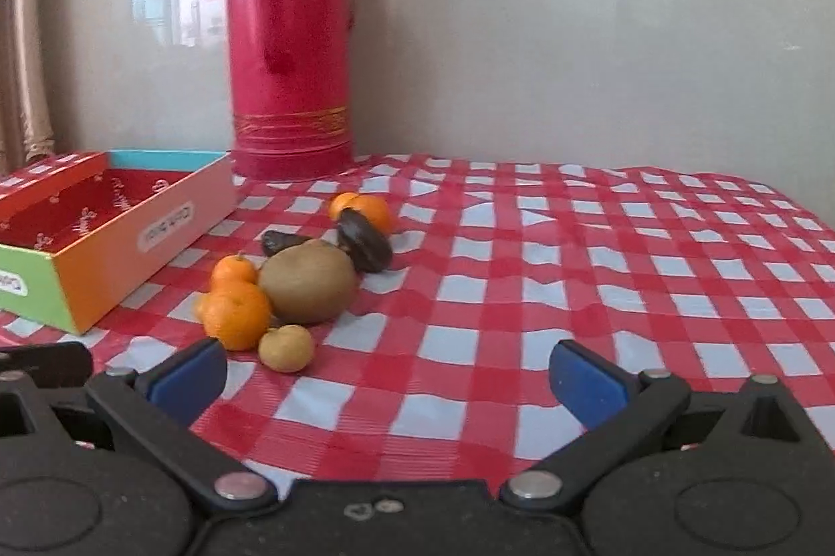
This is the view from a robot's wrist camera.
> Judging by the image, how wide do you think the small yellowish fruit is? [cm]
Roughly 3.0 cm
